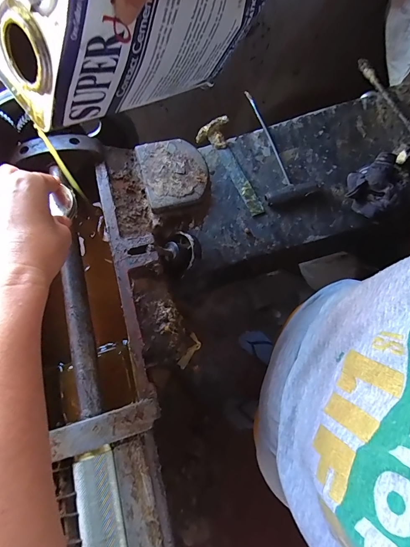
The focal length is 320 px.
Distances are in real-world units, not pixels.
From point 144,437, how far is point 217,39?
0.360m

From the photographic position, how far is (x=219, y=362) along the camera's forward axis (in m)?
1.305

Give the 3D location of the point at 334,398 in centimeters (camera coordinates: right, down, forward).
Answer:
(9.7, 9.3, 24.6)

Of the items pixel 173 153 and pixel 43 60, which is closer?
pixel 43 60

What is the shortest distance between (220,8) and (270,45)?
67.6 cm

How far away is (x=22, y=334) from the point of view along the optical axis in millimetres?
175

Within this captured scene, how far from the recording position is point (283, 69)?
34.19 inches

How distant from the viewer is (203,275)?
54.5 centimetres

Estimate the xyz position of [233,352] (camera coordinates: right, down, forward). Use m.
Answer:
(0.117, 0.321, 1.326)

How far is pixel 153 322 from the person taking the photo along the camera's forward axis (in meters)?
0.323

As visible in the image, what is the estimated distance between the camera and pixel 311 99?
1.015 meters

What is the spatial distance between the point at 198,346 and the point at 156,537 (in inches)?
9.57

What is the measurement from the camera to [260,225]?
55.6 centimetres

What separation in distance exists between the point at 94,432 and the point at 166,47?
320 mm

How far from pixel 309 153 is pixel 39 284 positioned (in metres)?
0.531

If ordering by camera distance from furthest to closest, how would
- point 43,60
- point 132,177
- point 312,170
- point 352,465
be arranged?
1. point 312,170
2. point 132,177
3. point 43,60
4. point 352,465

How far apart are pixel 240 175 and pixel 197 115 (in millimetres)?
495

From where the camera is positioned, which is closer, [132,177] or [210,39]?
[210,39]

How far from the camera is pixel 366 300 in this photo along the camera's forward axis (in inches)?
10.43

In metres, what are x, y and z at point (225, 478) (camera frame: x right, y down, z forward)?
(0.071, 0.705, 1.151)

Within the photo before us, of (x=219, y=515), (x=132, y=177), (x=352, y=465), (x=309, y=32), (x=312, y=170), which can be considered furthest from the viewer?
(x=219, y=515)

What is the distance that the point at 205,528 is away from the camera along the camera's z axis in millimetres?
1116
